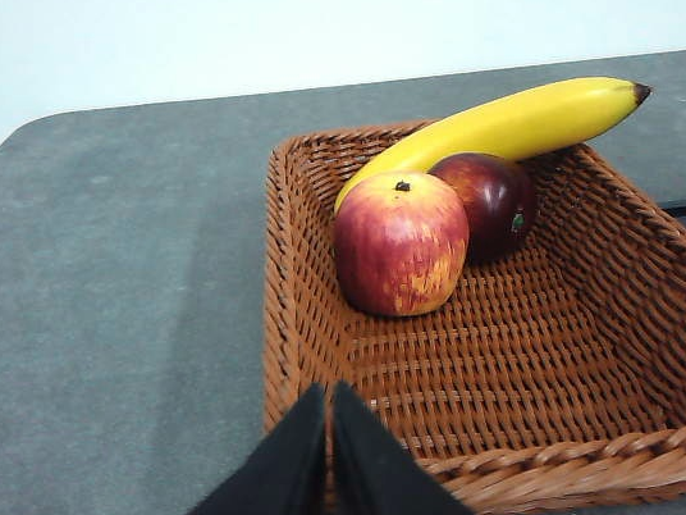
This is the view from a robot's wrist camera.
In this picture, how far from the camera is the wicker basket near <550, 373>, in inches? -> 10.8 inches
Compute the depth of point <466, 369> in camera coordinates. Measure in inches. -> 11.0 inches
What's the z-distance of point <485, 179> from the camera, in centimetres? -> 32.5 centimetres
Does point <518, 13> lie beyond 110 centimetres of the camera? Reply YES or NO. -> NO
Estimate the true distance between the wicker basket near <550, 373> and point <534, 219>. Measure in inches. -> 4.2 inches
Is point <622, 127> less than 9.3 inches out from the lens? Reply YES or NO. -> NO
